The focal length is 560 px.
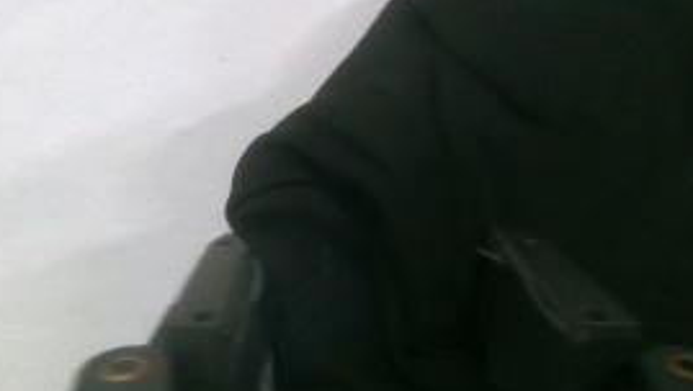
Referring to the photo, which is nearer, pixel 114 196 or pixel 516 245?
pixel 516 245

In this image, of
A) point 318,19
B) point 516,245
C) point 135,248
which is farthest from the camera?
point 318,19

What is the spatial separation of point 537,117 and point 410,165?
2.8cm

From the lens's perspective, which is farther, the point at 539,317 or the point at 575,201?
the point at 575,201

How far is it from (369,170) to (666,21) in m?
0.07

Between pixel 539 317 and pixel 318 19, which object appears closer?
pixel 539 317

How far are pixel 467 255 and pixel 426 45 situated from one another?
0.141 feet

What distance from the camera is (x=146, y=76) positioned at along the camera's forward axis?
0.397 feet

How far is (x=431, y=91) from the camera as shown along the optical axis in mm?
106

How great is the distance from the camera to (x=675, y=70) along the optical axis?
0.385 feet

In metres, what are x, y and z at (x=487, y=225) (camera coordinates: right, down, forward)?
(0.025, 0.005, 0.099)

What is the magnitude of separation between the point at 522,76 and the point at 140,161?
0.08m

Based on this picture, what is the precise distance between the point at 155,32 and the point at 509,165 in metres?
0.08

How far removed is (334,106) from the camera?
3.93 inches

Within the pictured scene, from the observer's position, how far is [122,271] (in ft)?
0.35

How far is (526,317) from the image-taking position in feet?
0.25

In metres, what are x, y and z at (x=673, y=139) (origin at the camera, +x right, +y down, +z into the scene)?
(0.063, -0.010, 0.111)

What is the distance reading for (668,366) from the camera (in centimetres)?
6.3

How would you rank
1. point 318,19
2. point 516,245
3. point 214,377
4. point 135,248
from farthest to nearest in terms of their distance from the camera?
1. point 318,19
2. point 135,248
3. point 516,245
4. point 214,377

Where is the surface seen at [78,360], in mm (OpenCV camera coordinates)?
(-50, 31, 100)

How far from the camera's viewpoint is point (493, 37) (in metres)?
0.11

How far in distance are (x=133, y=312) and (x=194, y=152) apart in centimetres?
3.5

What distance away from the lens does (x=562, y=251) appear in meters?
0.10
